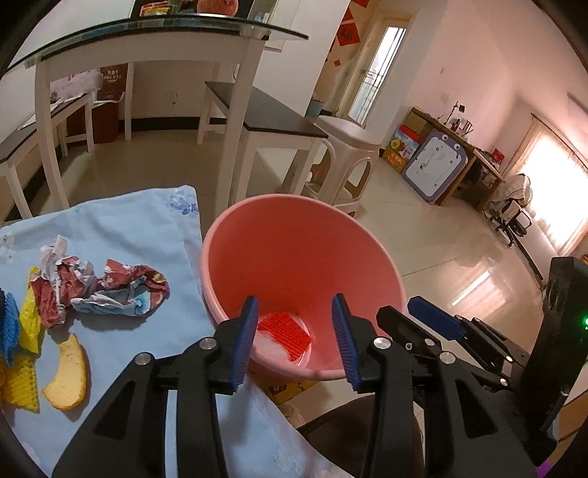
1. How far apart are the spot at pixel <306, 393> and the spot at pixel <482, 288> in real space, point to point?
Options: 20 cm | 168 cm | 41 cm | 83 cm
168 cm
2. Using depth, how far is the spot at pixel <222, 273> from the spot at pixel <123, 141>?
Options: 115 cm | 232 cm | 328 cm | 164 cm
164 cm
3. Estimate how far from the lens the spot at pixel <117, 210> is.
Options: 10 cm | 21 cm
21 cm
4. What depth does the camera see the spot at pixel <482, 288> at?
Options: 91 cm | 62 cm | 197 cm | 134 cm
134 cm
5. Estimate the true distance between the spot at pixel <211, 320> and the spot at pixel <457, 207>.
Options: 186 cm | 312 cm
312 cm
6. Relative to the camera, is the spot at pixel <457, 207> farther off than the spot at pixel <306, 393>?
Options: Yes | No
Yes
